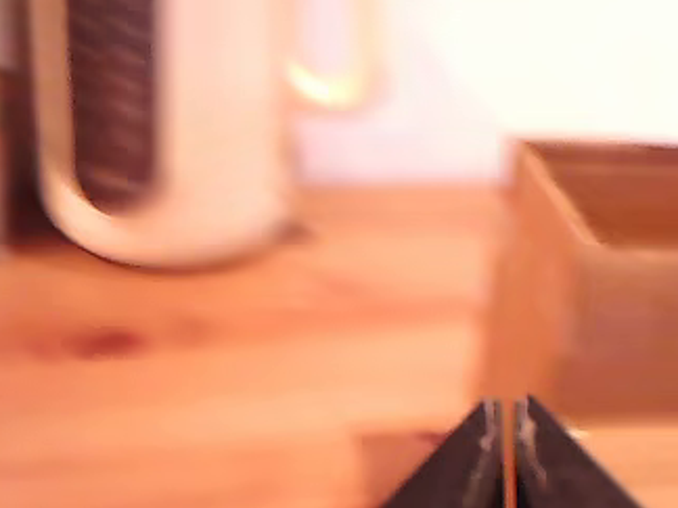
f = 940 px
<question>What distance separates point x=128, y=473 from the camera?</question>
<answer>The camera is 416mm from point x=128, y=473.</answer>
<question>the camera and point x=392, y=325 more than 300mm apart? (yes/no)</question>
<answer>yes</answer>
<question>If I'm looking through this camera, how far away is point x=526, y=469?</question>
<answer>I'd estimate 105mm.</answer>
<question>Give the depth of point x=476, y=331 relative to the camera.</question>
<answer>503mm from the camera.</answer>
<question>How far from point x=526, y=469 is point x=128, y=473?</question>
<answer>Around 335mm, point to point.</answer>
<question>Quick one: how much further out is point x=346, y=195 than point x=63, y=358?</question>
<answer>Around 146mm, I think.</answer>
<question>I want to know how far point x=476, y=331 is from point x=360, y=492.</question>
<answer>I get 130mm.</answer>
